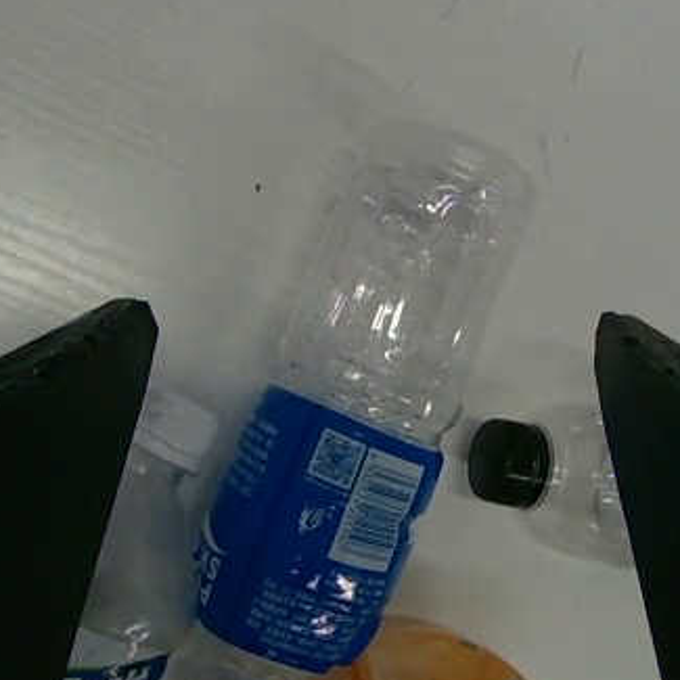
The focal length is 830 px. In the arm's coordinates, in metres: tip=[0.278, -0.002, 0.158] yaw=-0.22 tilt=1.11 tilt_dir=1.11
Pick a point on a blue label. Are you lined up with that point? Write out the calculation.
Blue label: pixel (302, 551)
Where the gripper would land, going straight down: (196, 345)
Error right in the picture: about 0.020 m
Error up in the picture: about -0.058 m
Picture right, in the arm's axes = (cos(yaw), sin(yaw)) = (cos(-0.22), sin(-0.22)) = (0.976, -0.218)
Picture up, in the arm's axes = (-sin(yaw), cos(yaw)) = (0.218, 0.976)
Move = error right * picture right + error up * picture up = 0.020 * (0.976, -0.218) + (-0.058) * (0.218, 0.976) = (0.007, -0.061) m
New position = tip + move = (0.278, -0.002) + (0.007, -0.061) = (0.285, -0.063) m
Length of the move = sqrt(0.007^2 + (-0.061)^2) = 0.061 m
Lined up (within 0.02 m)? 0.061 >= 0.02, so no
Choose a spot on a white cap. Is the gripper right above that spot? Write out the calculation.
White cap: pixel (176, 429)
Where the gripper would land, going straight down: (196, 345)
Error right in the picture: about -0.014 m
Error up in the picture: about -0.025 m
Picture right, in the arm's axes = (cos(yaw), sin(yaw)) = (cos(-0.22), sin(-0.22)) = (0.976, -0.218)
Picture up, in the arm's axes = (-sin(yaw), cos(yaw)) = (0.218, 0.976)
Move = error right * picture right + error up * picture up = -0.014 * (0.976, -0.218) + (-0.025) * (0.218, 0.976) = (-0.019, -0.021) m
New position = tip + move = (0.278, -0.002) + (-0.019, -0.021) = (0.259, -0.023) m
Length of the move = sqrt((-0.019)^2 + (-0.021)^2) = 0.028 m
Lined up (within 0.02 m)? 0.028 >= 0.02, so no
